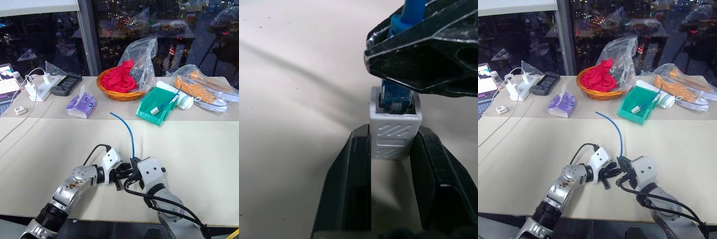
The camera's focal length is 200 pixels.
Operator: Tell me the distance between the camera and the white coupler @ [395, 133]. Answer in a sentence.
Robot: The camera sees the white coupler @ [395, 133] at a depth of 82 millimeters.
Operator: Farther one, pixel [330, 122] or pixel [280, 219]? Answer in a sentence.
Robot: Comparing pixel [280, 219] and pixel [330, 122], the more distant object is pixel [330, 122].
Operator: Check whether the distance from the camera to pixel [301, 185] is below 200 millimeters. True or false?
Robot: true
